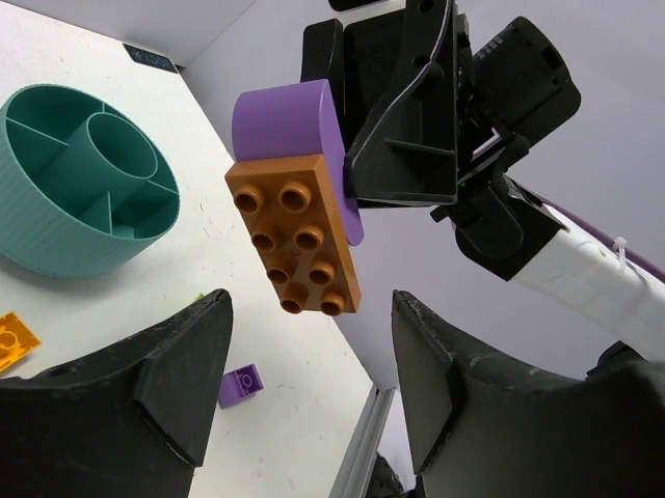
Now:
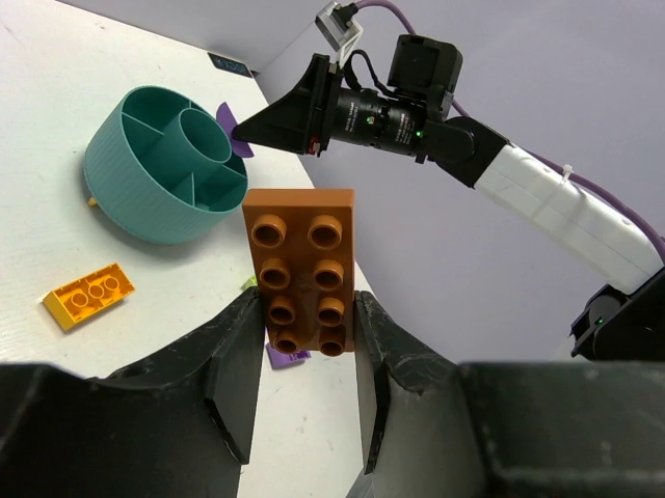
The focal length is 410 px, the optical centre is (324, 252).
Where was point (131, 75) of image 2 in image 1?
[24, 69]
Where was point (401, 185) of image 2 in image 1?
hidden
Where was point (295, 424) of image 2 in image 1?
[251, 469]
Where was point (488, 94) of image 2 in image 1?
hidden
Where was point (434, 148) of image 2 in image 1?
moved
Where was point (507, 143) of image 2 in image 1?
moved
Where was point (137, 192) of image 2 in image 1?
[34, 220]
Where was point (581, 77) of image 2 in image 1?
hidden
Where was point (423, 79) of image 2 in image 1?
moved
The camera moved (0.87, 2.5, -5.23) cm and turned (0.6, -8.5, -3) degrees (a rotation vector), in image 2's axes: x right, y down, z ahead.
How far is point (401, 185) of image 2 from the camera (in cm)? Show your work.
Same point in image 1: hidden, so can't triangulate
Depth by eye ≈ 78.2 cm
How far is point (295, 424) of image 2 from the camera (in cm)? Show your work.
Same point in image 1: (251, 469)
Lens distortion: small
Without the rotation = (251, 469) rotated by (-0.6, 8.5, 3) degrees = (301, 468)
Parallax in y = 468 - 424 = 44 px
Pixels from centre = 468 - 252 = 216 px
Depth = (focal length * move down - pixels from centre * move ahead) / parallax = (410 * 2.5 - 216 * (-5.23)) / 44 = (1025 - (-1129.68)) / 44 = 2154.68 / 44 = 49.0 cm
